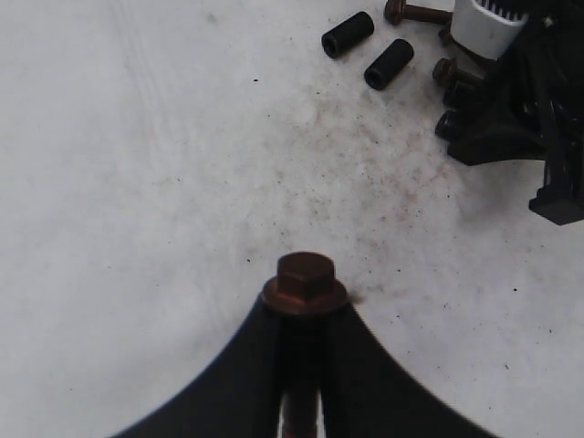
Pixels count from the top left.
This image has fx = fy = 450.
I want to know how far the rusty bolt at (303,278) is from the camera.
4.0 inches
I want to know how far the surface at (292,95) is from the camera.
11.9 inches
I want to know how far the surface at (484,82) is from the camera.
10.9 inches
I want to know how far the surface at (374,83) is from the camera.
12.1 inches
